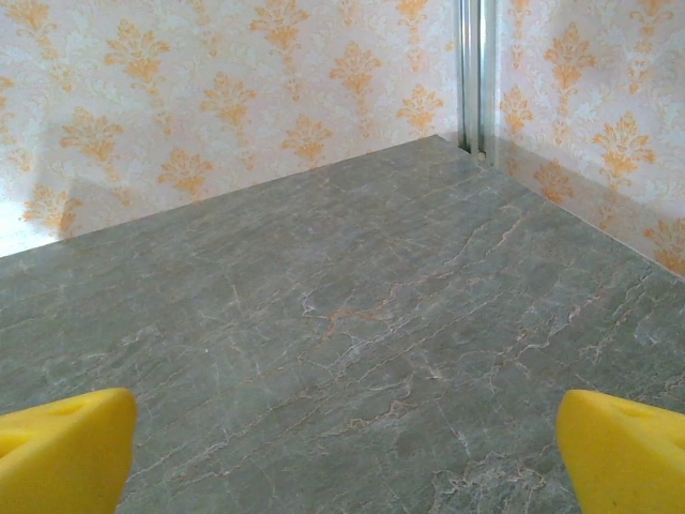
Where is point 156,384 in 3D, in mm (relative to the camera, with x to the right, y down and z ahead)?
(-119, 82, 260)

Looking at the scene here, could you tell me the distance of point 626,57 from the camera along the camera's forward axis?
31.2cm

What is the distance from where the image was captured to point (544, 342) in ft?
0.780

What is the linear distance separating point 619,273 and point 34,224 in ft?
1.787

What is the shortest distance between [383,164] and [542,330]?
11.37 inches

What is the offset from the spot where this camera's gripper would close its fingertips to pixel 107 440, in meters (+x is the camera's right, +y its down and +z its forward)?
(-0.048, 0.002, -0.010)

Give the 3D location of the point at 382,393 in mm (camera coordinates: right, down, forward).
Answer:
(19, 76, 227)

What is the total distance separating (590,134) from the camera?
0.370m

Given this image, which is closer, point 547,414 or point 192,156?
point 547,414

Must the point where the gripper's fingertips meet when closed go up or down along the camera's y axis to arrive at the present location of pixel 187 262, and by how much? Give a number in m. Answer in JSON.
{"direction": "up", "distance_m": 0.027}

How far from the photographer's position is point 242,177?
0.486 m

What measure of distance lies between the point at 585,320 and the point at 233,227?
1.023 ft

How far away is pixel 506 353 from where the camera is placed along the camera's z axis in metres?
0.235

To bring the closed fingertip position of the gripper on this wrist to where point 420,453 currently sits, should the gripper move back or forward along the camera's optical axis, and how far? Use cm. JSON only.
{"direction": "forward", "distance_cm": 10.3}

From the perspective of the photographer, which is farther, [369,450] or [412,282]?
[412,282]

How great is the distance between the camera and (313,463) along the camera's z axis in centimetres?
20.1

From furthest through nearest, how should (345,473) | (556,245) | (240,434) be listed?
(556,245) → (240,434) → (345,473)

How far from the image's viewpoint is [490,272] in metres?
0.296

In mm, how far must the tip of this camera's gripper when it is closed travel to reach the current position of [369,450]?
124

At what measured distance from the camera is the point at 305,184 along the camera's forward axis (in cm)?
47.0

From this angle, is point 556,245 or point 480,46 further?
point 480,46

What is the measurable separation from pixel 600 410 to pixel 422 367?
0.533 ft

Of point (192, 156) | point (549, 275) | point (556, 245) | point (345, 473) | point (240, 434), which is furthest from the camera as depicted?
point (192, 156)

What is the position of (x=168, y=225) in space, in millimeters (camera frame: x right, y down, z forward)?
(-190, -30, 445)

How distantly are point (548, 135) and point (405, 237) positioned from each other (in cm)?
20.3

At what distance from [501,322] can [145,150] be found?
39.2 cm

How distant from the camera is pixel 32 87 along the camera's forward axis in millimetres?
388
